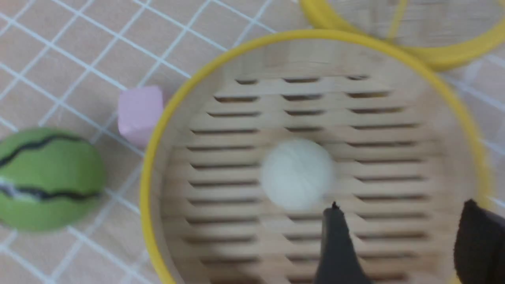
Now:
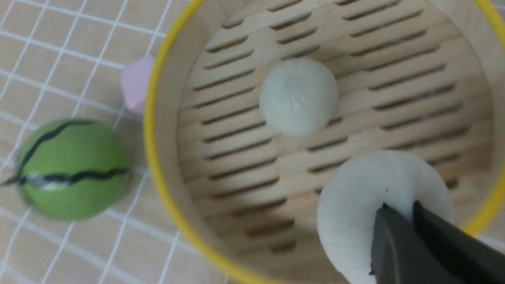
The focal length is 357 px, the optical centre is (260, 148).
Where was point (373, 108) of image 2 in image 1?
[355, 196]
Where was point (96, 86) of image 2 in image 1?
[81, 93]
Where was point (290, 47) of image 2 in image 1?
[296, 121]
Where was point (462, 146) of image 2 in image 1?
[424, 251]
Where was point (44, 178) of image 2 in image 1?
[17, 188]
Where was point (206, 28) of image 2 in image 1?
[222, 78]
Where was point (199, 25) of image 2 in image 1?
[217, 75]
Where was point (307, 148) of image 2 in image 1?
[290, 216]
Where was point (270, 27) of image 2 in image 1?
[282, 95]
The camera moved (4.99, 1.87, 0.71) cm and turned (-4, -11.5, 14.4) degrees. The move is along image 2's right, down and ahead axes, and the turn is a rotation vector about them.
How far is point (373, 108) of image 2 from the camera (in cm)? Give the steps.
In image 1: (355, 196)
Lens distortion: small
Corrected for the turn = (355, 196) rotated by (4, 11.5, -14.4) degrees = (443, 137)
Parallax in x = 443 − 373 = 70 px
Pixels from centre = 443 − 260 = 183 px
Depth = (focal length × move right − pixels from centre × move ahead) / parallax = (357 × 4.99 − 183 × 0.71) / 70 = (1781.43 − 129.93) / 70 = 1651.5 / 70 = 23.6 cm
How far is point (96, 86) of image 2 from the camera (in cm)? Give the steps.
In image 1: (81, 93)
Lens distortion: small
Corrected for the turn = (81, 93) rotated by (4, 11.5, -14.4) degrees = (152, 107)
Parallax in x = 152 − 96 = 56 px
Pixels from centre = 152 − 260 = -108 px
Depth = (focal length × move right − pixels from centre × move ahead) / parallax = (357 × 4.99 − (-108) × 0.71) / 56 = (1781.43 − (-76.68)) / 56 = 1858.11 / 56 = 33.2 cm
